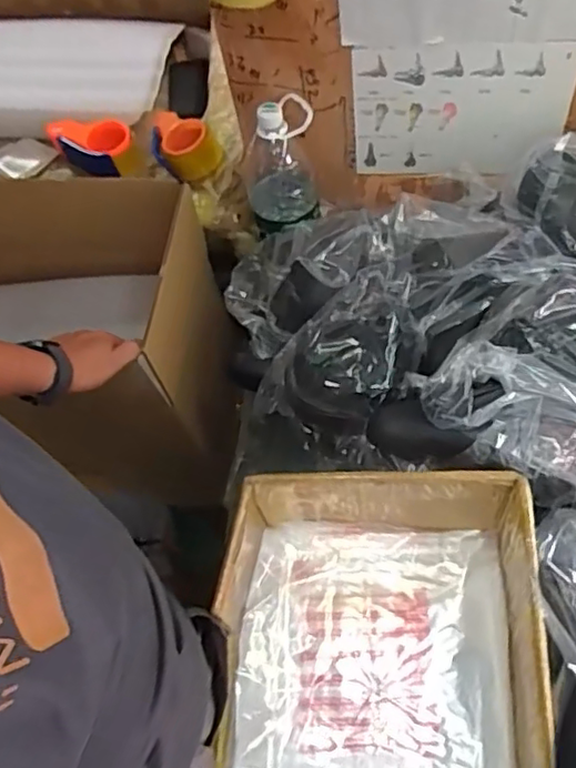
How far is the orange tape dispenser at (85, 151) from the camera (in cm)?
113.8
